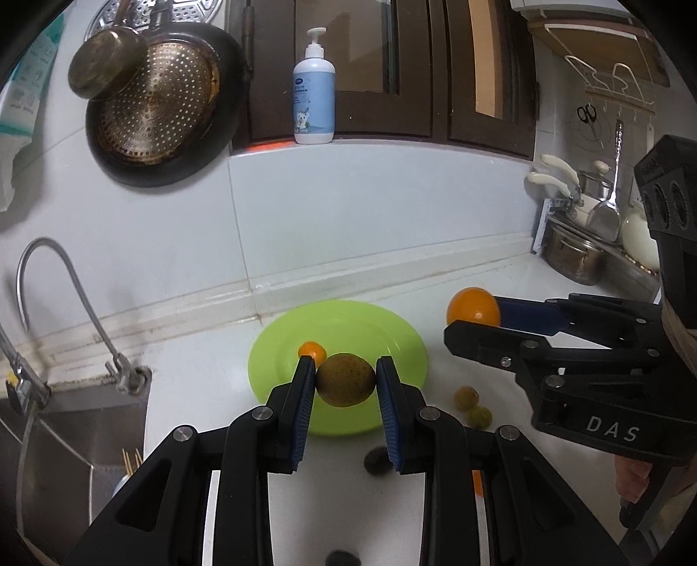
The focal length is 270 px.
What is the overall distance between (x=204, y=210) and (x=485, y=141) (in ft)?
1.935

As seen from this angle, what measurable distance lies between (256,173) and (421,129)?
0.325 meters

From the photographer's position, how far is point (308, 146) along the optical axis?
12.63 inches

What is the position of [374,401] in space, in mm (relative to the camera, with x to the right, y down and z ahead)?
(32, 115, 274)

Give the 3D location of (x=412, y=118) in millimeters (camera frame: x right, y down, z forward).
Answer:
(124, -329, 407)

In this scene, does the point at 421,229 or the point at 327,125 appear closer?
the point at 327,125

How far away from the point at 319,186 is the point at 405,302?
231 mm

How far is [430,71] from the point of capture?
358mm

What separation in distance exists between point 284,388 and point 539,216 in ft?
2.634

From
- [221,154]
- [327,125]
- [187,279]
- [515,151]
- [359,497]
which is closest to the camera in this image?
[359,497]

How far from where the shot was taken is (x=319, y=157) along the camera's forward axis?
334 mm

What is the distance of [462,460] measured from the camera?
0.056 metres

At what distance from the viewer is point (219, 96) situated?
21.1 centimetres

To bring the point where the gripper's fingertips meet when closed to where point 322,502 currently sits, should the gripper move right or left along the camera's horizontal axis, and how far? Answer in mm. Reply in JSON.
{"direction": "left", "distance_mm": 20}

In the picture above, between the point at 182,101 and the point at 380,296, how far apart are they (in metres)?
0.413

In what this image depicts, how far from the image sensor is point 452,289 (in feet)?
1.550

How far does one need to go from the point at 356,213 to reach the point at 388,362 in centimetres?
32.9

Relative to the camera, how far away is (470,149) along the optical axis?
0.449 meters

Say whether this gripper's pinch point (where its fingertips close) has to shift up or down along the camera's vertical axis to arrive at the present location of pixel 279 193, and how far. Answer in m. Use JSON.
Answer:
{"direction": "up", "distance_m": 0.174}

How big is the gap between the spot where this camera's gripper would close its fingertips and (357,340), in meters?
0.232

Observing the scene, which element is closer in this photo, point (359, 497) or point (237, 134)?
point (359, 497)

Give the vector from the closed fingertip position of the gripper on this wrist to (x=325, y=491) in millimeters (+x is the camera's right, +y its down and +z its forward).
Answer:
(-18, 145, 66)

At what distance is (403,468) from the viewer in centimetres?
6.3

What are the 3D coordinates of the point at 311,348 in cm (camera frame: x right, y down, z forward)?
(-4.1, 6.3, 31.2)

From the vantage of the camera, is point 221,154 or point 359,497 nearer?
point 359,497

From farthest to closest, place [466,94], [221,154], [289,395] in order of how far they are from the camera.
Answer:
[466,94] → [221,154] → [289,395]

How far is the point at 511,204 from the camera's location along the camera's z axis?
20.50 inches
